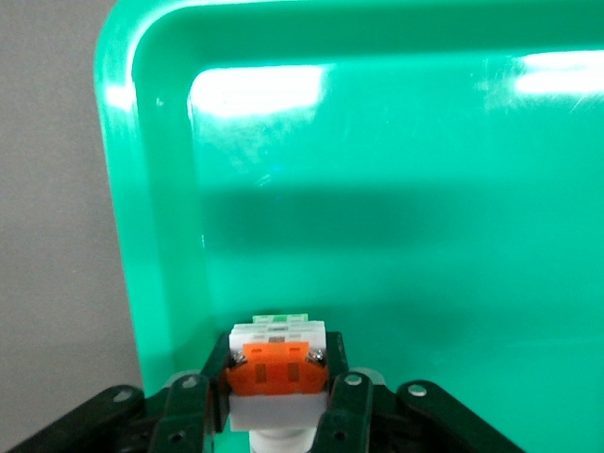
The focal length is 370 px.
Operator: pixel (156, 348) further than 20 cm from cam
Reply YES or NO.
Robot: NO
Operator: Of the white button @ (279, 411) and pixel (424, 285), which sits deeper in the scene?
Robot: pixel (424, 285)
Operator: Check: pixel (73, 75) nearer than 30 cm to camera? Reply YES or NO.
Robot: YES
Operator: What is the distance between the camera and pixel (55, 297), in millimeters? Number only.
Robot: 167
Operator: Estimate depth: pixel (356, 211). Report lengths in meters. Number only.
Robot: 0.165
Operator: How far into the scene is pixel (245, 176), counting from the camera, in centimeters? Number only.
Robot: 15.9
